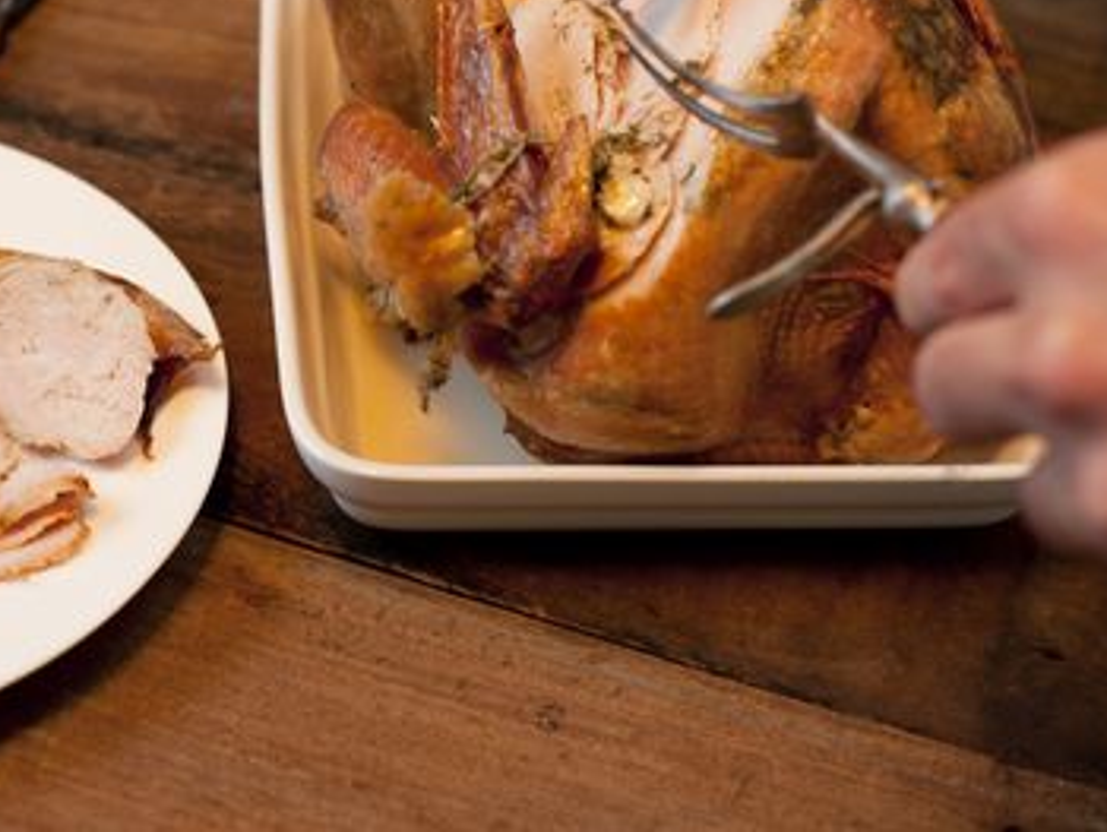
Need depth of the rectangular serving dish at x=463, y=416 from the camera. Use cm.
94.9
